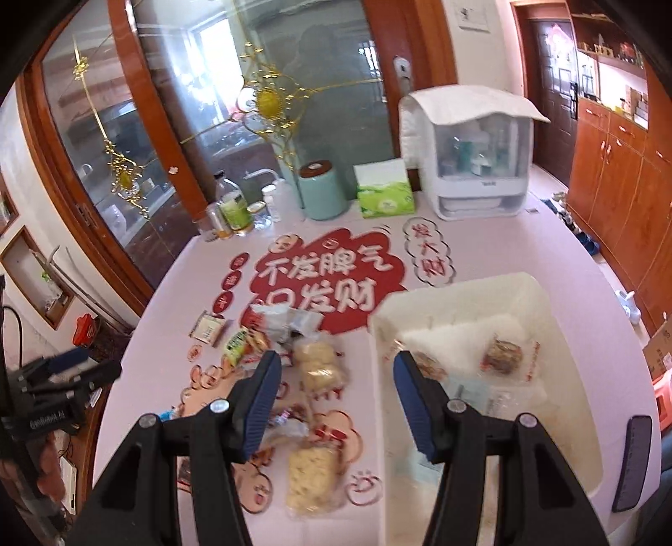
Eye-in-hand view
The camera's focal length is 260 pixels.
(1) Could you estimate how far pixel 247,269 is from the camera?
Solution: 58.2 centimeters, roughly.
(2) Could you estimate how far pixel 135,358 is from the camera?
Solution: 46.8 centimeters, roughly.
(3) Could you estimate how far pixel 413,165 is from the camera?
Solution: 56.6 centimeters, roughly.
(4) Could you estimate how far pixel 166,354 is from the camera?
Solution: 45.5 centimeters, roughly.
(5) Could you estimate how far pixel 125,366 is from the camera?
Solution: 45.7 centimeters, roughly.
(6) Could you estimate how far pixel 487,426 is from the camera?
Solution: 6.7 centimeters, roughly.
